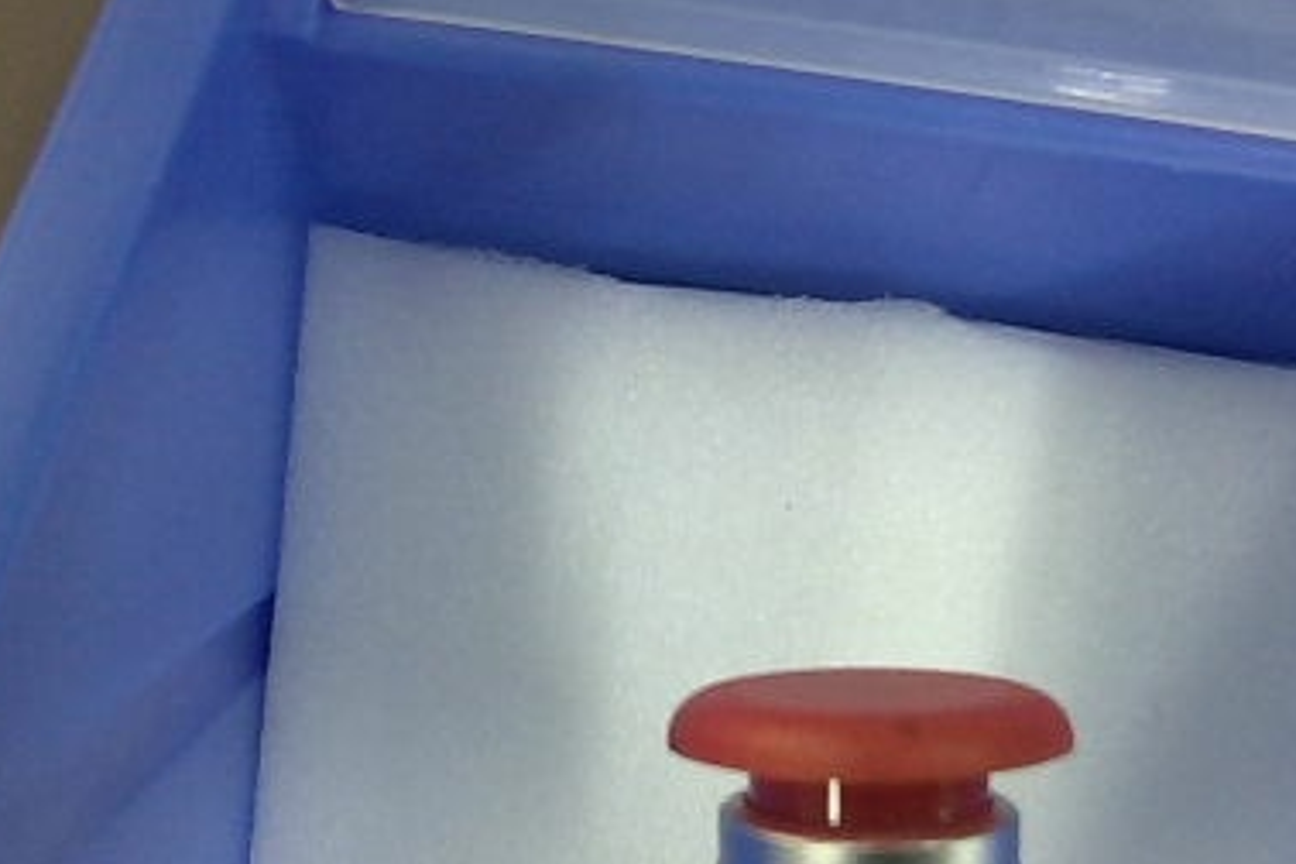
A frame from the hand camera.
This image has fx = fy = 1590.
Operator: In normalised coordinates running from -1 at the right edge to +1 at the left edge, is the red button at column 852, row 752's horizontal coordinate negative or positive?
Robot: negative
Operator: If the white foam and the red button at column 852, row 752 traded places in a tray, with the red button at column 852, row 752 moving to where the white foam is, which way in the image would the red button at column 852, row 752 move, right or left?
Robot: left
